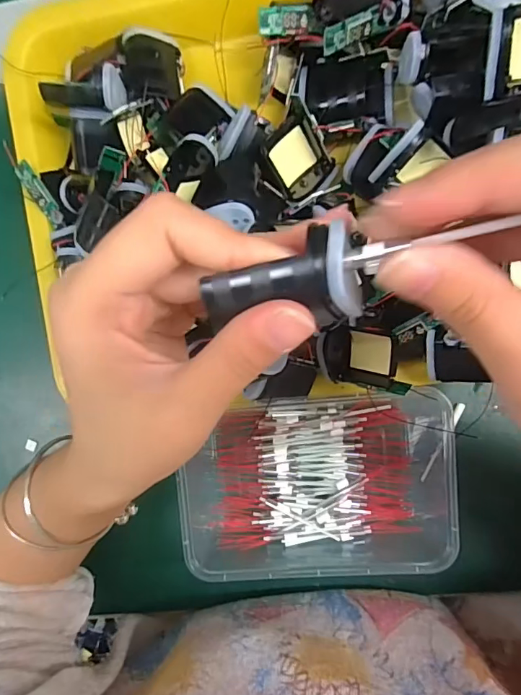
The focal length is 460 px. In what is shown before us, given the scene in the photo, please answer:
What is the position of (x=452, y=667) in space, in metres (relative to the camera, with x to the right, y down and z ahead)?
(0.098, 0.164, 0.210)

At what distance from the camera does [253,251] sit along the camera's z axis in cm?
12.6

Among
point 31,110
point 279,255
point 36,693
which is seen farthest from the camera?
point 31,110

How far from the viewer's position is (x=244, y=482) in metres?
0.322

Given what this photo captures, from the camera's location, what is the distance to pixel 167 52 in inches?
12.93

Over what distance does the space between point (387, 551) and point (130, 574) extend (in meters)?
0.185

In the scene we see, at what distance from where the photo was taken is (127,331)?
0.448 ft

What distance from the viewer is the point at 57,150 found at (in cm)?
33.1

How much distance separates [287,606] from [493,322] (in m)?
0.242

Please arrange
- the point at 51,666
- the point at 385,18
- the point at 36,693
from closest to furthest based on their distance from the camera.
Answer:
the point at 36,693
the point at 51,666
the point at 385,18

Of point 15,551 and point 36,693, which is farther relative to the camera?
point 15,551

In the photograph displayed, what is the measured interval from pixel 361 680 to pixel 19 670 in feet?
0.578

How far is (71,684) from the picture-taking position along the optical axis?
213 millimetres

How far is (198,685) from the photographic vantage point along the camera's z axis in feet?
0.692

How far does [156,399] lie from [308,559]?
0.209 meters

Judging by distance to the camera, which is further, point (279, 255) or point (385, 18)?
point (385, 18)

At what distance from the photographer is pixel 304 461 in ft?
1.017

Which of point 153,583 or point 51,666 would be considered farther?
point 153,583

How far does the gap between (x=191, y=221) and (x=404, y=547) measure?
256 millimetres

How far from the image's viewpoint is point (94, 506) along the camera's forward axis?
17.4 centimetres

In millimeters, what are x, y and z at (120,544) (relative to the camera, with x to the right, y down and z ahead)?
(-104, 147, 315)

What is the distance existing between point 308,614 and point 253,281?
0.233 m

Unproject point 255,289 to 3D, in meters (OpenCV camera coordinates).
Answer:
(-0.002, -0.014, 0.130)
